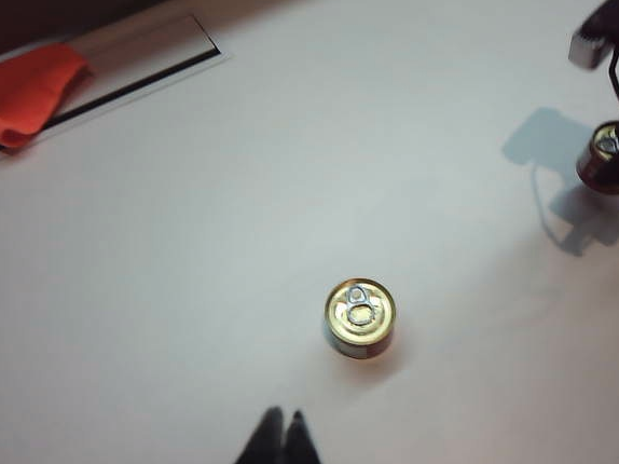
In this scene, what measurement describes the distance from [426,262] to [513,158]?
0.148 m

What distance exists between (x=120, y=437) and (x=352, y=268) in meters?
0.226

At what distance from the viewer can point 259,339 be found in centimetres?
40.9

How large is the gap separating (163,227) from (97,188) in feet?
0.307

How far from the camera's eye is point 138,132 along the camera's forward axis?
0.554 m

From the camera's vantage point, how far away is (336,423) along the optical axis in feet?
1.204

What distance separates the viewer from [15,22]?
1.971 ft

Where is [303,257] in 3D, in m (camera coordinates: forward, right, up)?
(0.445, -0.005, -0.023)

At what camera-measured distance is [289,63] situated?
0.586 m

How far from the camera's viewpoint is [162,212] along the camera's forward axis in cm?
49.1

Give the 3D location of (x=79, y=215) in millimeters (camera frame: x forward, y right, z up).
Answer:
(502, -229, 17)

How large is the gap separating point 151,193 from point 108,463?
249 mm

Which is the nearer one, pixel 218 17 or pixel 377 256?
pixel 377 256

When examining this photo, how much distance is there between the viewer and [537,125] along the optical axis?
1.620ft

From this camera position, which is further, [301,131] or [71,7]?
[71,7]

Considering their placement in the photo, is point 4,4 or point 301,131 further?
point 4,4

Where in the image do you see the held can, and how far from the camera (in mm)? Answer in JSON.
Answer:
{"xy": [604, 153], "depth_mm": 380}

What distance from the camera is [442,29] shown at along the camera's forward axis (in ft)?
1.927
